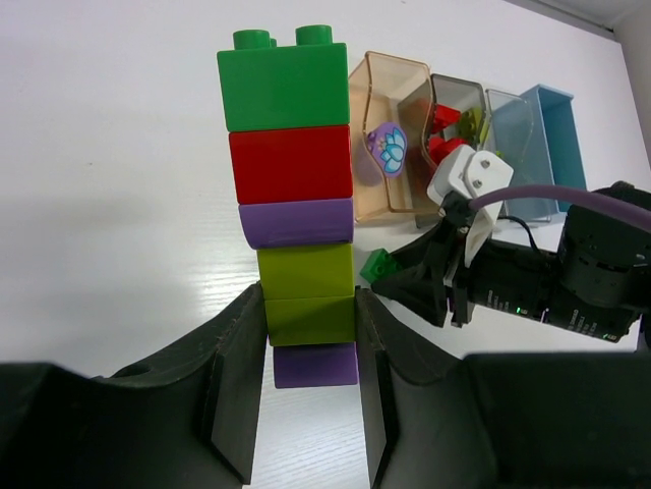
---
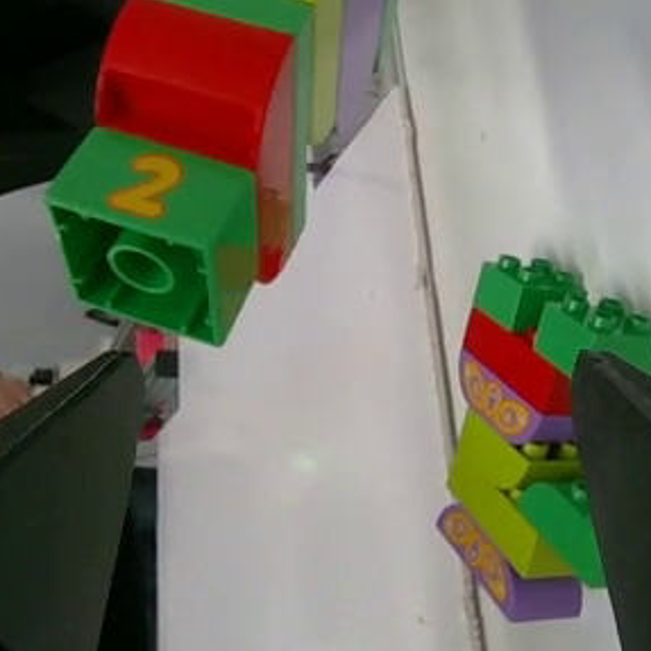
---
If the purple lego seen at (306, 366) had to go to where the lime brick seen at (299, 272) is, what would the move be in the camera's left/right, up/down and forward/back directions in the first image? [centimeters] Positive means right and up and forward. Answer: -0.1, 3.6, -1.6
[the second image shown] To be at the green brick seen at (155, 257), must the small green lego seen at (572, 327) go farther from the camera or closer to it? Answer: closer
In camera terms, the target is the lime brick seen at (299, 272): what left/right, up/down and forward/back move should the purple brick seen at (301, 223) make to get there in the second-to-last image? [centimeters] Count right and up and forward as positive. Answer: -0.2, -1.5, 1.6
